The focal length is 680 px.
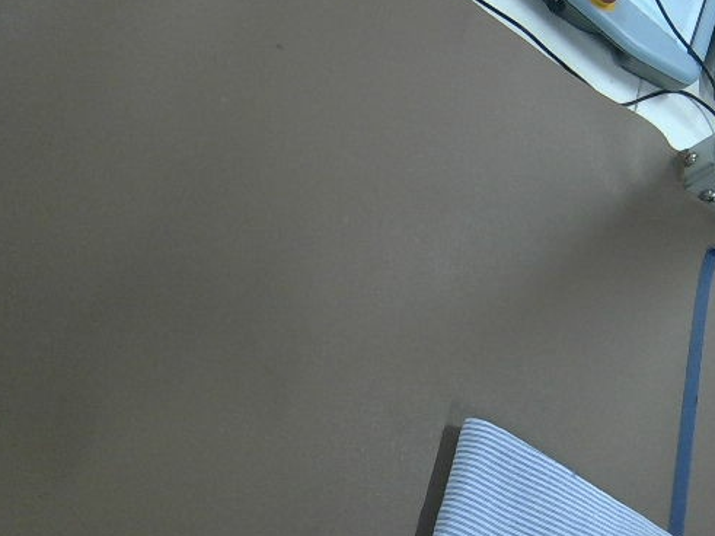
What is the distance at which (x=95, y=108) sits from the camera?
0.894 feet

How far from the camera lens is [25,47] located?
0.269m

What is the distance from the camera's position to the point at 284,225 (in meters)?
0.290

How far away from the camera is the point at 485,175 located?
0.354m

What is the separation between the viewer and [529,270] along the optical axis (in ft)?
1.122

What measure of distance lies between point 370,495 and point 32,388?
5.06 inches

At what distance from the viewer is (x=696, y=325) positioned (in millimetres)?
383

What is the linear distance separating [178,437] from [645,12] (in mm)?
592

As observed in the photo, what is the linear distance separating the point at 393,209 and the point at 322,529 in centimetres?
14.7

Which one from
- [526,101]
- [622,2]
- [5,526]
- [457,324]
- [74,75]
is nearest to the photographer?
[5,526]

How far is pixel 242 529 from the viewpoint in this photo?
23.5 centimetres

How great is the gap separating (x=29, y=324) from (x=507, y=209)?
230mm

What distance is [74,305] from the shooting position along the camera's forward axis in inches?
9.45

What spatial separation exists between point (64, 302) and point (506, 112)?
0.252m

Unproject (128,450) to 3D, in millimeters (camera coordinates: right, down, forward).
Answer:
(-78, 62, 229)

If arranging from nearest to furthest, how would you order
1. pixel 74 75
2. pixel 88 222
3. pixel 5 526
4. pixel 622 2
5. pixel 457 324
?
pixel 5 526, pixel 88 222, pixel 74 75, pixel 457 324, pixel 622 2

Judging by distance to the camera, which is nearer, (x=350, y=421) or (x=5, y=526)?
(x=5, y=526)

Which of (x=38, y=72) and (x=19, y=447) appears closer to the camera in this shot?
(x=19, y=447)

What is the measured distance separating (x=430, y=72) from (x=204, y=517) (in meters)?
0.250

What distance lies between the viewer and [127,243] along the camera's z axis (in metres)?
0.257

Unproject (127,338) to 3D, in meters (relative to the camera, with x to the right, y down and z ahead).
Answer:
(-0.083, 0.025, 0.243)

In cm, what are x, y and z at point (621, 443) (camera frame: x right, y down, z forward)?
(12.8, 8.5, 32.7)

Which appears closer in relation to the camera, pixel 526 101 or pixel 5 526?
pixel 5 526
